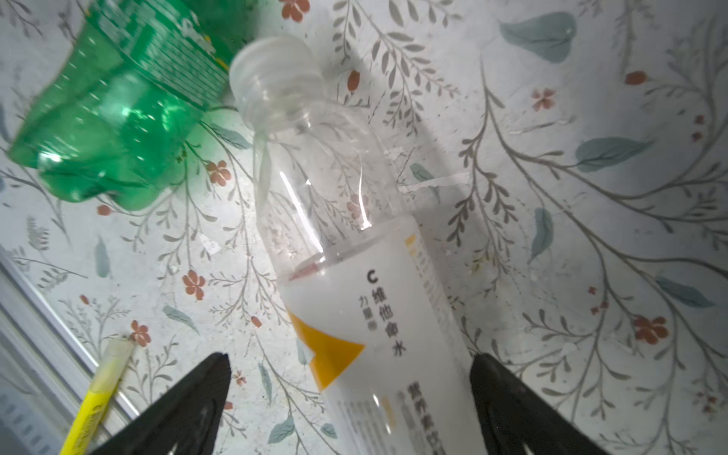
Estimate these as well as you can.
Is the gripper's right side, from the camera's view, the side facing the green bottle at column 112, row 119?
no
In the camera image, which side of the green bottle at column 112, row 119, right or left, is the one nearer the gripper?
right
